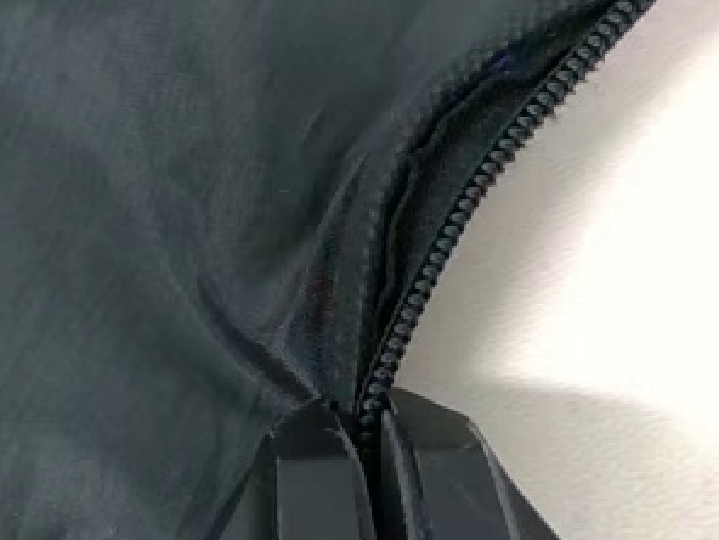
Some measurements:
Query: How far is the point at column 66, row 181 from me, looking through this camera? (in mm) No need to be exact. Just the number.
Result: 116
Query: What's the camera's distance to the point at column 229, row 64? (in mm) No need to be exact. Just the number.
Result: 118
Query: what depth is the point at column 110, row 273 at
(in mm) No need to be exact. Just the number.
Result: 110
